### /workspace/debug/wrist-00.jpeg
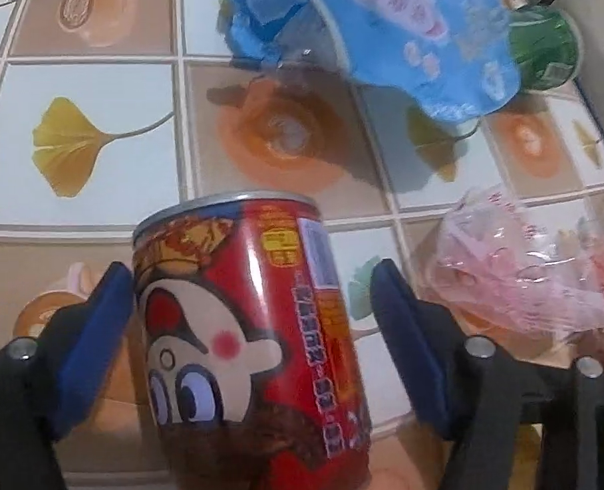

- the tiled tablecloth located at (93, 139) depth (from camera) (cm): 16.0
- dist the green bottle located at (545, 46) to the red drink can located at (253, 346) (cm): 27.2
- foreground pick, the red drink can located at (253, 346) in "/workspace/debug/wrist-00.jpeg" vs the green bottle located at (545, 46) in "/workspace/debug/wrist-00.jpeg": red drink can
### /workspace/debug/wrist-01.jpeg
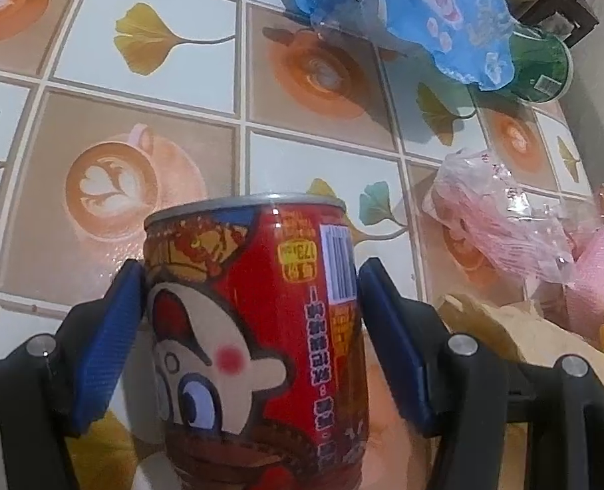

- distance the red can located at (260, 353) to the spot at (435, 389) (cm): 3.8
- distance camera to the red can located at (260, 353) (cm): 8.7
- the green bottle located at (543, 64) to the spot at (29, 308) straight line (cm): 37.7
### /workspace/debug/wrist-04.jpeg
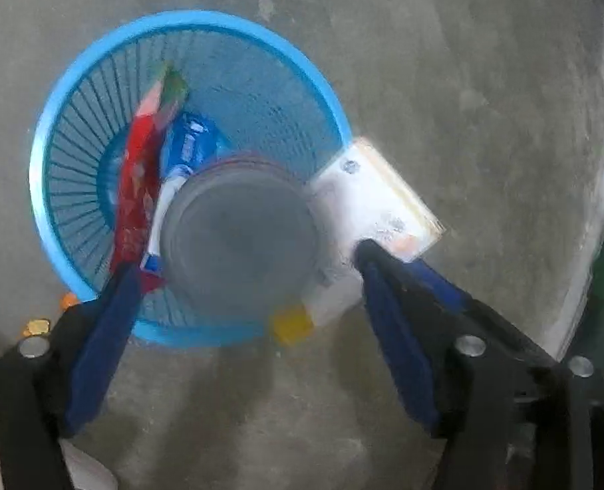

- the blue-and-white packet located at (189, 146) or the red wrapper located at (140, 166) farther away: blue-and-white packet
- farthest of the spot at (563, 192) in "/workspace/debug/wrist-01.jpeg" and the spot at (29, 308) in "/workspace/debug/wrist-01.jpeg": spot at (563, 192) in "/workspace/debug/wrist-01.jpeg"
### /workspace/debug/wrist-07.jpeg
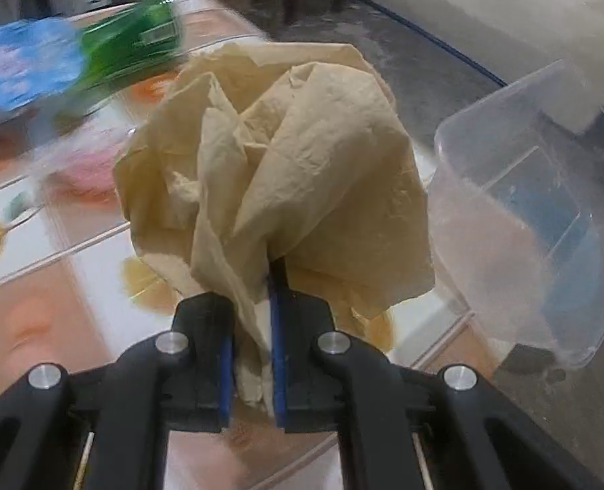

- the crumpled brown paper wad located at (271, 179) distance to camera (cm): 9.2
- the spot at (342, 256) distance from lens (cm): 12.0
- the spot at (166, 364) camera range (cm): 7.5
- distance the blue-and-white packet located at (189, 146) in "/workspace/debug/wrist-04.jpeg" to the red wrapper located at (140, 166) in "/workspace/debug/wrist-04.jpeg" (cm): 11.6
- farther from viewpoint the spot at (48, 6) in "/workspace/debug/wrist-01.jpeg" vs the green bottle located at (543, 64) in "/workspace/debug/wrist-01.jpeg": green bottle located at (543, 64) in "/workspace/debug/wrist-01.jpeg"
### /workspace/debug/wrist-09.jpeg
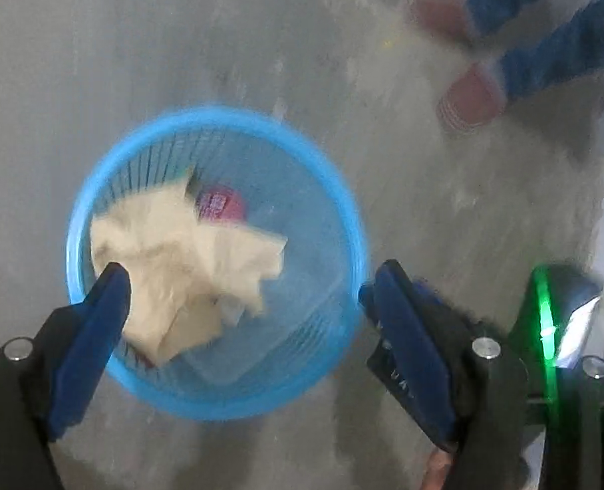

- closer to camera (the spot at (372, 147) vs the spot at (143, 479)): spot at (143, 479)
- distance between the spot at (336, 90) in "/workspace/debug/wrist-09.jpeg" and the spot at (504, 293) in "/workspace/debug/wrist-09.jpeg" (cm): 53.4
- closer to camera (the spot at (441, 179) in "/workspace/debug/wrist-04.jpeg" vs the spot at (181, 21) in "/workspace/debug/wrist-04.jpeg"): spot at (181, 21) in "/workspace/debug/wrist-04.jpeg"
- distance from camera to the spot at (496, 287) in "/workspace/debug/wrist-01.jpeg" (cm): 23.9
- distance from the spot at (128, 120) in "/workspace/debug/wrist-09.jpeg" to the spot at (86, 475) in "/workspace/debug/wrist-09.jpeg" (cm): 48.0
